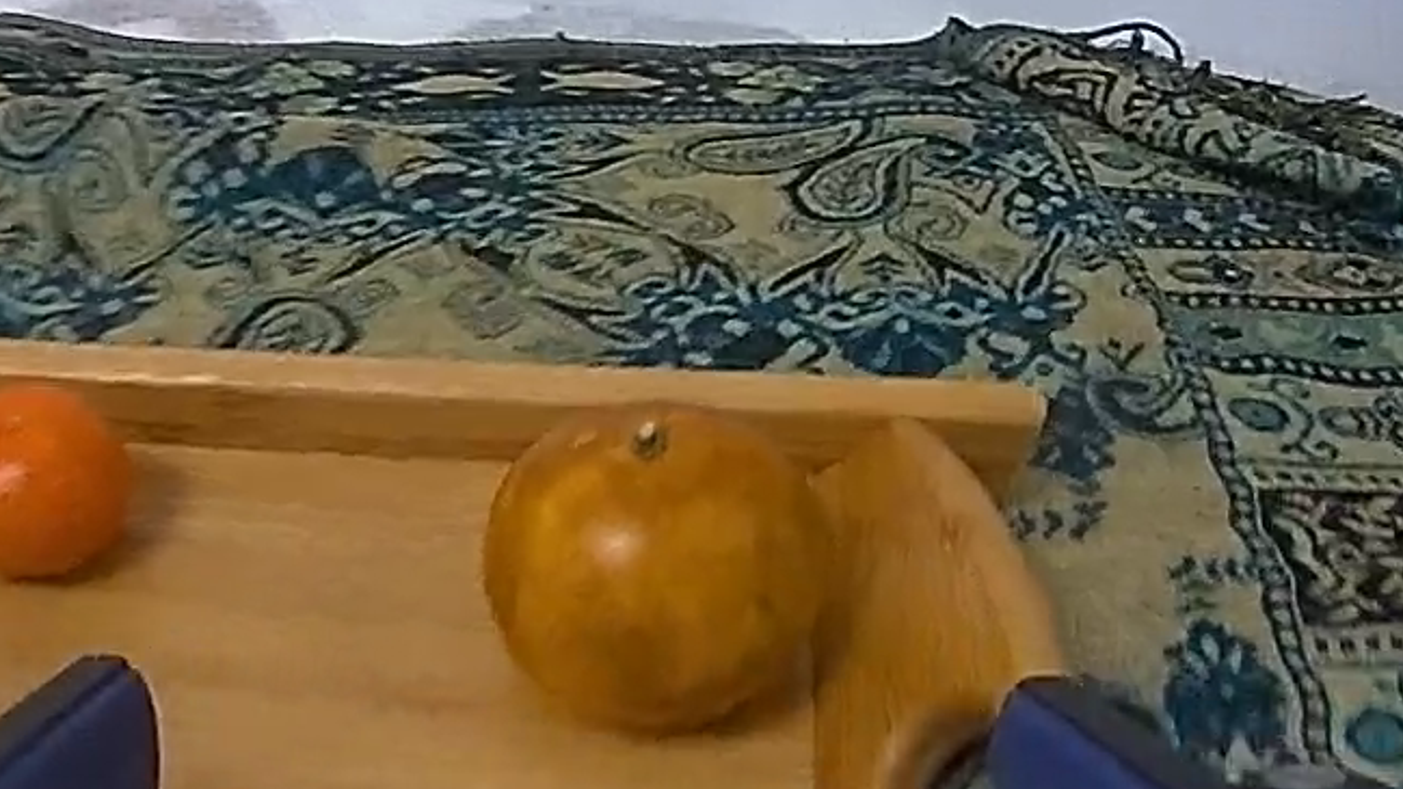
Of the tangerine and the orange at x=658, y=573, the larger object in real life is the orange.
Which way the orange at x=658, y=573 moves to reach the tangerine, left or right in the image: left.
